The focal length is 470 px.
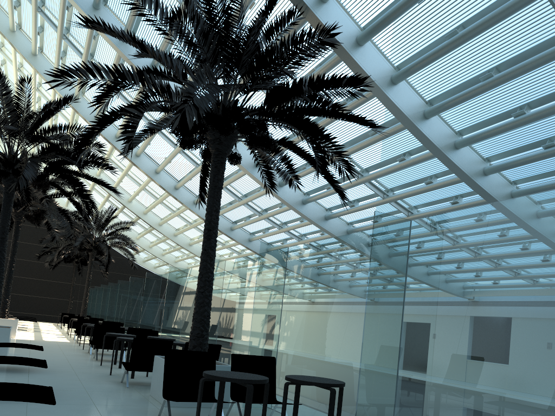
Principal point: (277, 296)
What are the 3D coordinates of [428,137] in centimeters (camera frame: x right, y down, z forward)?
(296, -309, 924)

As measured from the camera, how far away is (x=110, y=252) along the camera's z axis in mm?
35968

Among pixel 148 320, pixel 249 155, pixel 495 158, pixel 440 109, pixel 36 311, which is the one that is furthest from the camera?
pixel 36 311

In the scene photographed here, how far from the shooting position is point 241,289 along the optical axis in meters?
9.28

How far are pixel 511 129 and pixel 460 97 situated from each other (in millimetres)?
1094

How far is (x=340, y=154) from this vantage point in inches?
334

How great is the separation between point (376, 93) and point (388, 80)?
0.31 m

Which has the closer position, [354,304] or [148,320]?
[354,304]

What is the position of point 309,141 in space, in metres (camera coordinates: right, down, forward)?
(0.48, -2.33, 7.10)

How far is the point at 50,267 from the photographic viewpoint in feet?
112

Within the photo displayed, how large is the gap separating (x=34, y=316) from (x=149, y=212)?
48.8ft

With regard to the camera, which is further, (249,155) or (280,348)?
(249,155)

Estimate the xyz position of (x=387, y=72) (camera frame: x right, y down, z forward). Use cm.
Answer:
(204, -414, 877)

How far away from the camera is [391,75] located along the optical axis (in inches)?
347

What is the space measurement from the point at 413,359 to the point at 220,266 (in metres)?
6.06

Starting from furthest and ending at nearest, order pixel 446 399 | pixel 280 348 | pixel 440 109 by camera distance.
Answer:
pixel 440 109
pixel 280 348
pixel 446 399

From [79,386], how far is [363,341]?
516 centimetres

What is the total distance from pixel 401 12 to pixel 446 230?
4.75 m

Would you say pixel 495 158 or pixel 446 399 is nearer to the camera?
pixel 446 399

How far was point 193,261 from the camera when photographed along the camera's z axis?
31.2 metres

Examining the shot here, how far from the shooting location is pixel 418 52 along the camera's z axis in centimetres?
847

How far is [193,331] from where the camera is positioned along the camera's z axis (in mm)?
7562

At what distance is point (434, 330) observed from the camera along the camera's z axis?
4740 mm
